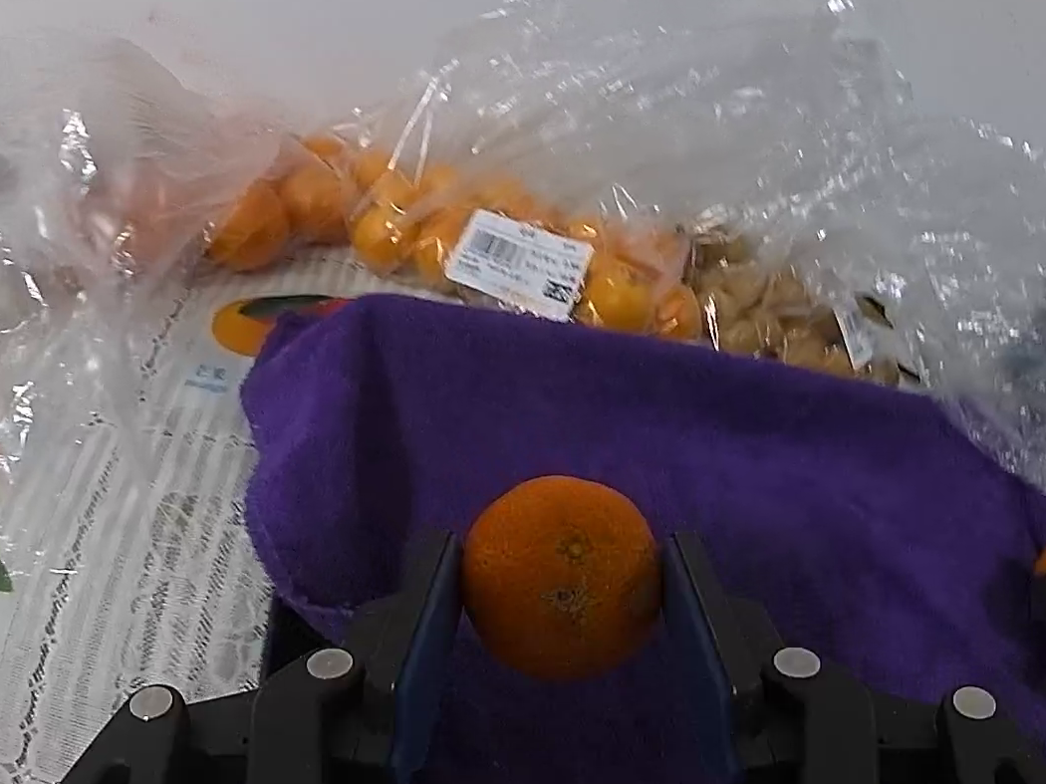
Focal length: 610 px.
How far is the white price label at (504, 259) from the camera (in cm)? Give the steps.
True size: about 5.8 cm
Opposite edges: (458, 244), (582, 286)
Size in pixels = sqrt((582 - 458)^2 + (286 - 244)^2) = 131 px
Depth = focal length * true size / size in pixels = 610 * 5.8 / 131 = 27.0 cm
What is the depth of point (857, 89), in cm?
29.3
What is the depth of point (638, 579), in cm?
10.8
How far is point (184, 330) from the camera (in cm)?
20.9
